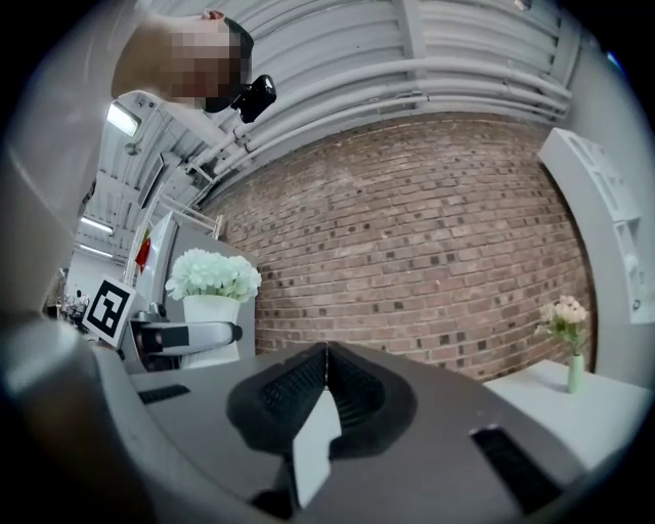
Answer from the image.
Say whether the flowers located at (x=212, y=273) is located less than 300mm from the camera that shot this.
yes
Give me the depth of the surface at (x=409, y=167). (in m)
0.791m
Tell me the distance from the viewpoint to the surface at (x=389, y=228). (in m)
0.745m
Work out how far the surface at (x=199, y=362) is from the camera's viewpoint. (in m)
0.117m
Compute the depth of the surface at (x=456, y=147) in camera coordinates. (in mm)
706mm
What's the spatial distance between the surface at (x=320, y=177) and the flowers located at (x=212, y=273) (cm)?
104.9cm
